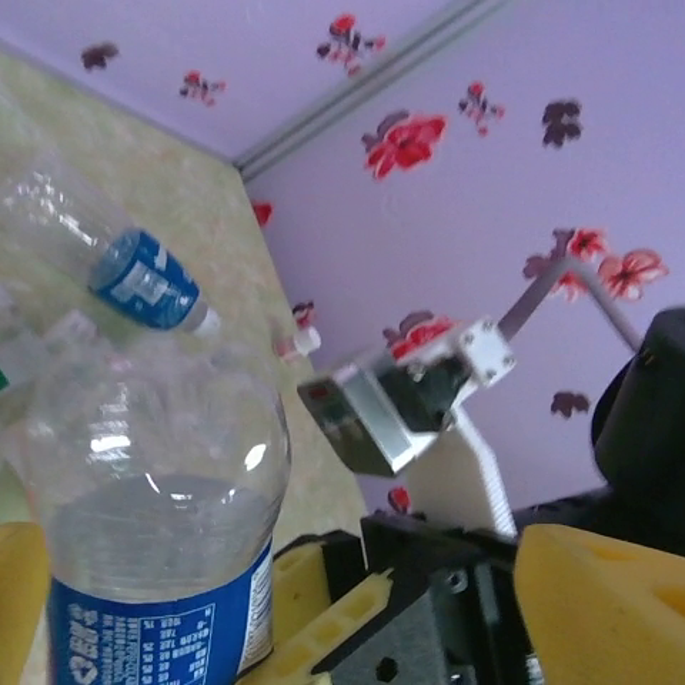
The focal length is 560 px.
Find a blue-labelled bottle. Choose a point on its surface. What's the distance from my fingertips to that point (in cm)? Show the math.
Where the fingertips would meet: at (280, 517), depth ≈ 9.5 cm
Blue-labelled bottle: at (53, 210), depth ≈ 46.4 cm
Ahead = object depth - fingertip depth = 46.4 - 9.5 = 36.9 cm
Right of the fingertips ≈ -18.5 cm
Down from the fingertips ≈ -13.9 cm
Distance = √(ahead² + right² + down²) = √(36.9² + (-18.5)² + (-13.9)²) = 43.6 cm
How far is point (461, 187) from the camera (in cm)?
72.2
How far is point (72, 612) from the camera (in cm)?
12.1
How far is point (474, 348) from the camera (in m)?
0.179
